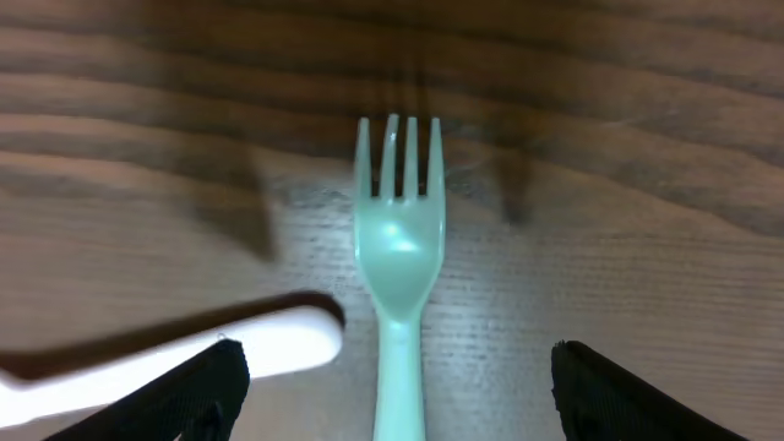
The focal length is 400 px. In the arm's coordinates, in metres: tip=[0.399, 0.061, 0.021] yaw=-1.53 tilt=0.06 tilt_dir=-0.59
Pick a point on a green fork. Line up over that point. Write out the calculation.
Green fork: pixel (398, 262)
Going straight down, the gripper lands at: (389, 301)
Offset right in the image ~ 0.003 m
Offset up in the image ~ 0.013 m
Image right, in the arm's axes = (cos(yaw), sin(yaw)) = (cos(-1.53), sin(-1.53)) = (0.041, -0.999)
Image up, in the arm's axes = (-sin(yaw), cos(yaw)) = (0.999, 0.041)
Move = offset right * image right + offset up * image up = 0.003 * (0.041, -0.999) + 0.013 * (0.999, 0.041) = (0.013, -0.002) m
Goal = tip + move = (0.399, 0.061) + (0.013, -0.002) = (0.412, 0.059) m
Length of the move = sqrt(0.013**2 + (-0.002)**2) = 0.013 m
Already lined up (within 0.02 m)? 0.013 < 0.02, so yes
